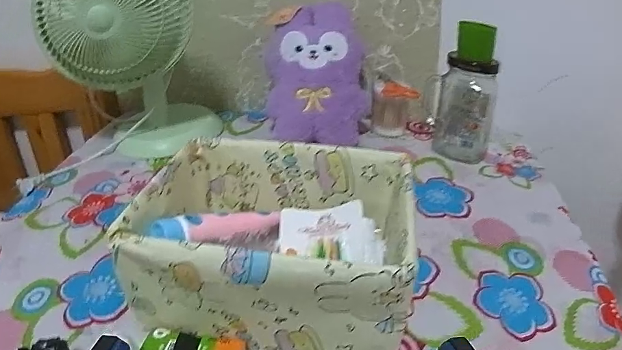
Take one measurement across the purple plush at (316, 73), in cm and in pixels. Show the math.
Actual span: about 12.6 cm
Edge pixels: (269, 76), (360, 72)
Span in pixels = sqrt((360 - 269)^2 + (76 - 72)^2) = 91 px
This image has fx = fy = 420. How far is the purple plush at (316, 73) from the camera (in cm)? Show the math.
Distance = focal length * actual span / span in pixels = 420 * 12.6 / 91 = 58.2 cm
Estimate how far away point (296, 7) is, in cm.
55.9
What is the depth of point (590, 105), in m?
0.560
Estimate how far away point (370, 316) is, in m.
0.246
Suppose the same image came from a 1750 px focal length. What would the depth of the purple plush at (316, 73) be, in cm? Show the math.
Distance = focal length * actual span / span in pixels = 1750 * 12.6 / 91 = 242.3 cm
